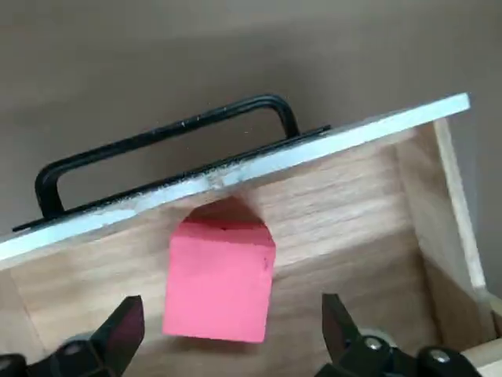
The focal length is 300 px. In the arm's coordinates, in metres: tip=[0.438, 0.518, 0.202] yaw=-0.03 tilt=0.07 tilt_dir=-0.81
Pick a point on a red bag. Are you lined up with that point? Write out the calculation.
Red bag: at (220, 267)
Where the gripper would land: (235, 281)
Offset right in the picture ~ -0.008 m
Offset up in the picture ~ 0.009 m
Picture right, in the arm's axes = (cos(yaw), sin(yaw)) = (cos(-0.03), sin(-0.03)) = (1.000, -0.030)
Picture up, in the arm's axes = (-sin(yaw), cos(yaw)) = (0.030, 1.000)
Move = offset right * picture right + offset up * picture up = -0.008 * (1.000, -0.030) + 0.009 * (0.030, 1.000) = (-0.008, 0.009) m
Target = tip + move = (0.438, 0.518) + (-0.008, 0.009) = (0.430, 0.527) m
Distance to move = sqrt((-0.008)**2 + 0.009**2) = 0.012 m
Lined up (within 0.02 m)? 0.012 < 0.02, so yes
